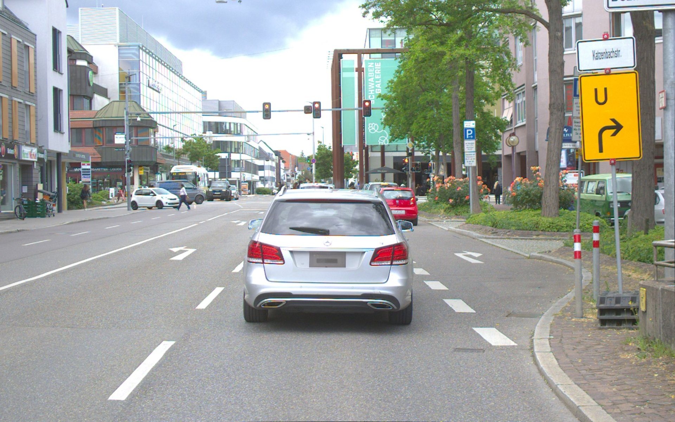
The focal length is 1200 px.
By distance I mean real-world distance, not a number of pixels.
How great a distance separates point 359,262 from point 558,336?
2131 millimetres

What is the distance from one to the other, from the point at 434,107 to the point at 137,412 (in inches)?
2178

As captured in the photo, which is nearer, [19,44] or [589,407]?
[589,407]

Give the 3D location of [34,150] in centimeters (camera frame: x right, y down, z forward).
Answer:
(-1386, -257, 5558)

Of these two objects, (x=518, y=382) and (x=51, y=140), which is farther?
(x=51, y=140)

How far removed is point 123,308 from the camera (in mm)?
14627

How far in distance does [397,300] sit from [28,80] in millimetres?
45969

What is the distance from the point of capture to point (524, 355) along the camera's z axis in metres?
11.2

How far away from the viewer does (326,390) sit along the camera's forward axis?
9055 millimetres

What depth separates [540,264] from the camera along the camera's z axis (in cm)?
2349

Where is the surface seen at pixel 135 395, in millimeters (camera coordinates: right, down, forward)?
(-1438, 1350, 8694)

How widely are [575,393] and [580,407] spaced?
0.61 meters

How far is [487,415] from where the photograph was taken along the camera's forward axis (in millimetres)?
8274

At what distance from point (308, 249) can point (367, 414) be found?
393 centimetres

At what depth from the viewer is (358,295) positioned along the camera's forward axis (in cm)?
1189

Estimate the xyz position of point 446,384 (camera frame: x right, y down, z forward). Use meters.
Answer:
(0.88, 1.39, 9.47)

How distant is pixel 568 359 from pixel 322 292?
2595mm

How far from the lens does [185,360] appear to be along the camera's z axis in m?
10.5

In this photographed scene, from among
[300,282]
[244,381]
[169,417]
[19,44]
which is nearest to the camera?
[169,417]

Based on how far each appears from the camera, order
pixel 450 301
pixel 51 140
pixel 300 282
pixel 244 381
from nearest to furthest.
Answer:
pixel 244 381
pixel 300 282
pixel 450 301
pixel 51 140

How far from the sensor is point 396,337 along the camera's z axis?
486 inches

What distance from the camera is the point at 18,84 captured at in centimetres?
5352

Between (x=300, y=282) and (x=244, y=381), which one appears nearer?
(x=244, y=381)
